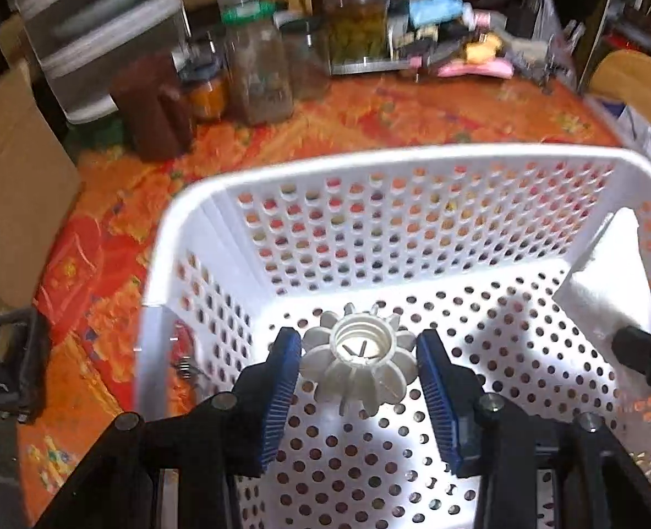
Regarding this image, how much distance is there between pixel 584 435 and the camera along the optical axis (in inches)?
2.17

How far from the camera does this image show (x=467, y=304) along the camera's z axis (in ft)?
0.763

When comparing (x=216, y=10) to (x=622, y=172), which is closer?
(x=622, y=172)

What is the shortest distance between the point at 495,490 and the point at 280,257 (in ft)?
0.593

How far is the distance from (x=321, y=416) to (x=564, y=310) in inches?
6.18

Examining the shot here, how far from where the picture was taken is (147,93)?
0.300 m

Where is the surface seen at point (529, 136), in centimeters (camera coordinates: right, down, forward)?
(25.1, -15.9, 34.4)

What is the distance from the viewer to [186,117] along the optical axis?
349 millimetres

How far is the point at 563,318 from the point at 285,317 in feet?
0.705

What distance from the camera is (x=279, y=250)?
0.206 m

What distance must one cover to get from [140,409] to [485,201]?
0.698 feet

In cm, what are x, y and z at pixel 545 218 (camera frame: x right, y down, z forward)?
(15.5, -3.1, 20.3)

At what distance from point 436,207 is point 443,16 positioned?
16.78 inches

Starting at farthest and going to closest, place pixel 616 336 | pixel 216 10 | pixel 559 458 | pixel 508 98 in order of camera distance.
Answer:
pixel 216 10, pixel 508 98, pixel 616 336, pixel 559 458

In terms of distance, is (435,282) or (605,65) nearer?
(435,282)

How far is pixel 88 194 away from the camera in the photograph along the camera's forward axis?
1.197 ft

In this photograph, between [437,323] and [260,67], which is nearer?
[437,323]

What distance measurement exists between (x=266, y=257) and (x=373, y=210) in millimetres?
73

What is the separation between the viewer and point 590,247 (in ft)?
0.408

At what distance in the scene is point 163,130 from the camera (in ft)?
1.124

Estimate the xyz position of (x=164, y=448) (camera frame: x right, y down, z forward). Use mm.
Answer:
(-41, 46, 69)

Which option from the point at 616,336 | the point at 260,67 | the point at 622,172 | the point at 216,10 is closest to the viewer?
the point at 616,336

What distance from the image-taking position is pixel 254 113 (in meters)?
0.372
